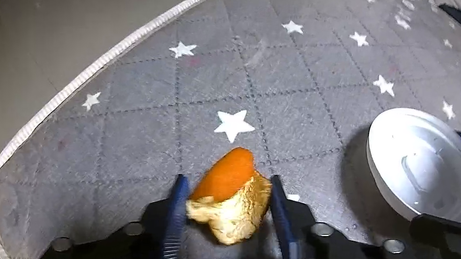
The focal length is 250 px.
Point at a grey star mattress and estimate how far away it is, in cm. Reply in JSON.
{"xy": [267, 69], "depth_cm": 20.0}
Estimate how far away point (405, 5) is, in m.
0.330
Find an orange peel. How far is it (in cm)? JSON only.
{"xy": [231, 202], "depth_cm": 11.3}
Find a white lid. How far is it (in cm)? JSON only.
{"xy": [422, 165], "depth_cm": 13.0}
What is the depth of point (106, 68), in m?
0.196
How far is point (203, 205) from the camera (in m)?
0.114
